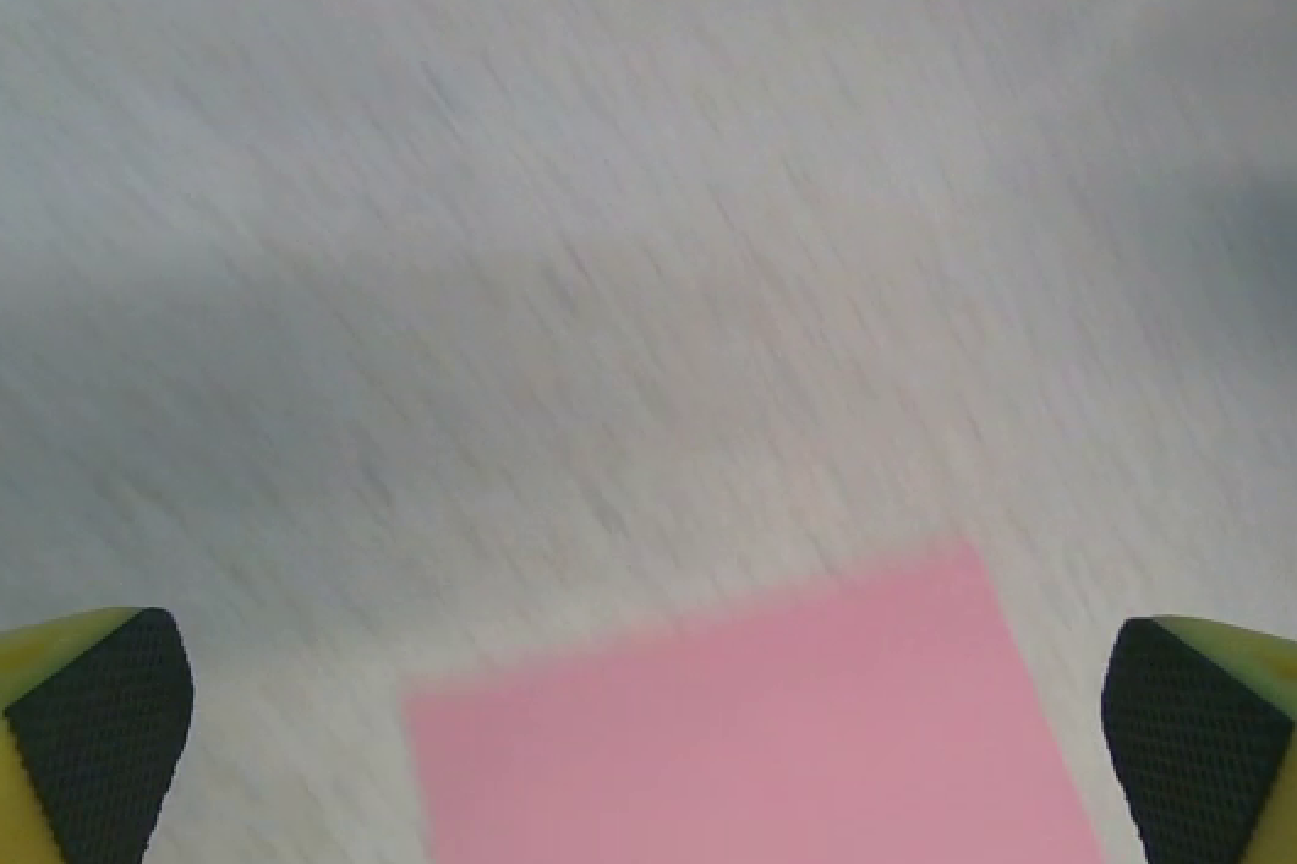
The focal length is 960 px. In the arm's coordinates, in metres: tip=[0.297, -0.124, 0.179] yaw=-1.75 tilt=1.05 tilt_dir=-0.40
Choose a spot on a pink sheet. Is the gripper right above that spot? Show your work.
Pink sheet: pixel (767, 755)
Where the gripper would land: (405, 780)
Error right in the image: about 0.098 m
Error up in the image: about 0.010 m
Image right, in the arm's axes = (cos(yaw), sin(yaw)) = (cos(-1.75), sin(-1.75)) = (-0.178, -0.984)
Image up, in the arm's axes = (-sin(yaw), cos(yaw)) = (0.984, -0.178)
Move = error right * image right + error up * image up = 0.098 * (-0.178, -0.984) + 0.010 * (0.984, -0.178) = (-0.008, -0.098) m
Target = tip + move = (0.297, -0.124) + (-0.008, -0.098) = (0.289, -0.222) m
Length of the move = sqrt((-0.008)^2 + (-0.098)^2) = 0.098 m
Lined up (within 0.02 m)? 0.098 >= 0.02, so no
